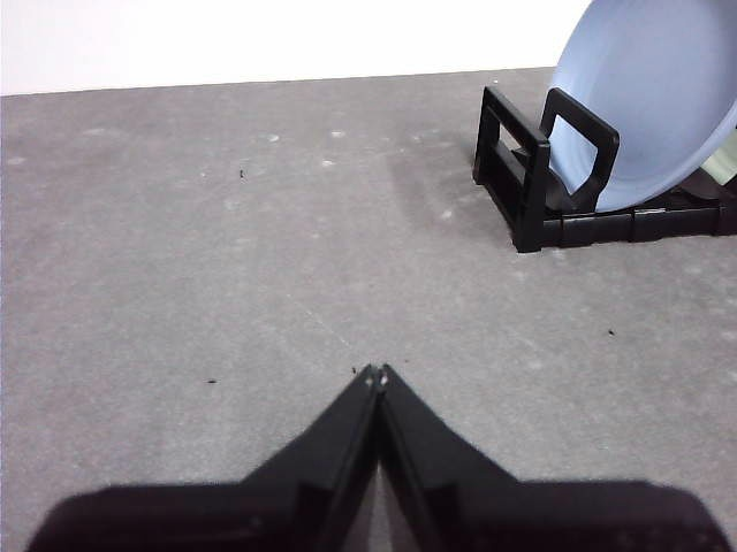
Q1. Distance of the surface at column 25, row 81 from the lens?
[A] 46.9 inches [B] 87.7 inches [C] 25.0 inches
A1. C

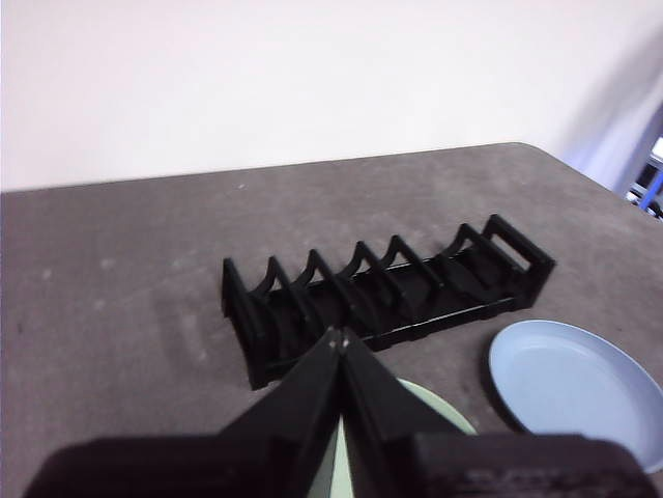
Q2. Distance of the surface at column 404, row 66 from the lens?
[A] 73.3 inches [B] 159.5 inches [C] 347.2 inches [D] 33.7 inches
A2. D

